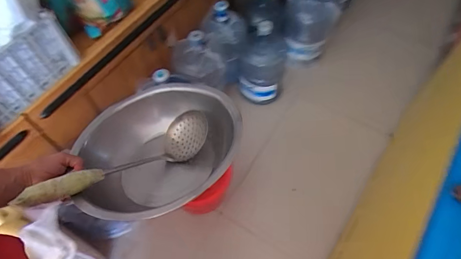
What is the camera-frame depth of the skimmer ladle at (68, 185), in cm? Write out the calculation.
Opposite edges: (10, 205), (204, 113)
Physical size parallel to the image plane ≈ 38.5 cm
Apparent size = √((204 − 10)² + (205 − 113)²) = 215 px
Focal length ≈ 300 px
Depth = focal length × physical size / apparent size = 300 × 38.5 / 215 = 53.7 cm
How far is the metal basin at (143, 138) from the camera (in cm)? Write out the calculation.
Opposite edges: (71, 199), (240, 114)
Physical size parallel to the image plane ≈ 35.4 cm
Apparent size = √((240 − 71)² + (199 − 114)²) = 189 px
Depth = focal length × physical size / apparent size = 300 × 35.4 / 189 = 56.2 cm
